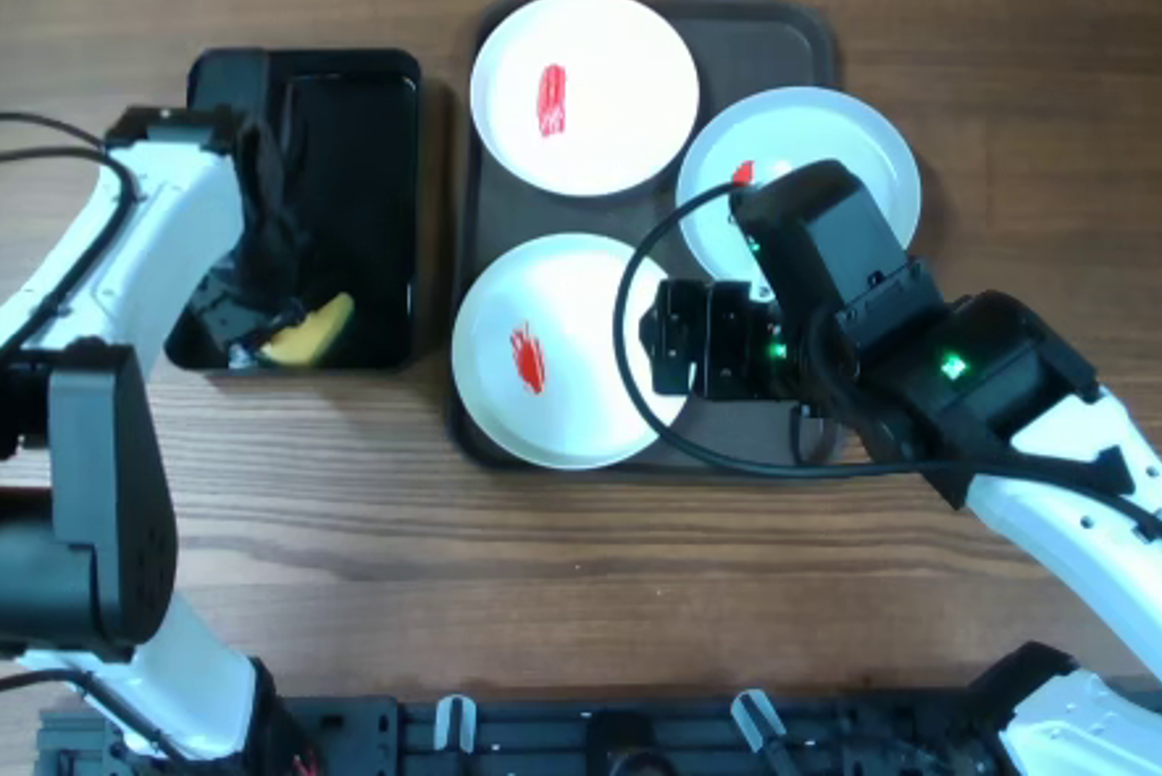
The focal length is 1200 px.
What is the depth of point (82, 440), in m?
0.454
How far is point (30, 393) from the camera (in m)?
0.483
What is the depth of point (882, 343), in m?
0.549
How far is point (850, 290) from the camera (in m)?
0.541
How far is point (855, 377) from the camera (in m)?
0.549
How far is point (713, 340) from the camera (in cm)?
65.5
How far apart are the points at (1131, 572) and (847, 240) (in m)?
0.178
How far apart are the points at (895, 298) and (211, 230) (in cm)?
33.6
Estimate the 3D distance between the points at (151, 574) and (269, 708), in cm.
25.2
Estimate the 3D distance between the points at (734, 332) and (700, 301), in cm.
2.8
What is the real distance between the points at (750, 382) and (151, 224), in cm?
32.4
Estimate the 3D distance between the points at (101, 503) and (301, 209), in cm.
39.4
